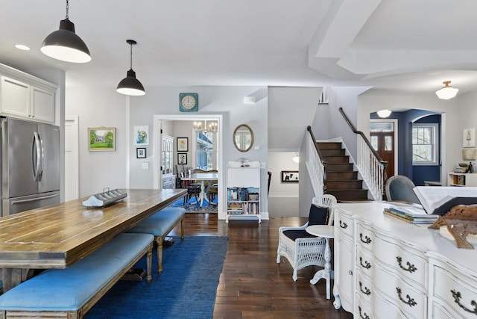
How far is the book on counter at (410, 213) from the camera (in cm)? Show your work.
Opposite edges: (389, 205), (434, 221)
Physical size: about 30.7 cm
Apparent size = sqrt((434 - 389)^2 + (221 - 205)^2) = 48 px
Focal length: about 260 px
Depth = focal length * physical size / apparent size = 260 * 30.7 / 48 = 166.3 cm
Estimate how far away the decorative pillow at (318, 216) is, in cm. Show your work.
Opposite edges: (312, 203), (312, 225)
Physical size: about 23.9 cm
Apparent size = 225 - 203 = 22 px
Depth = focal length * physical size / apparent size = 260 * 23.9 / 22 = 282.5 cm
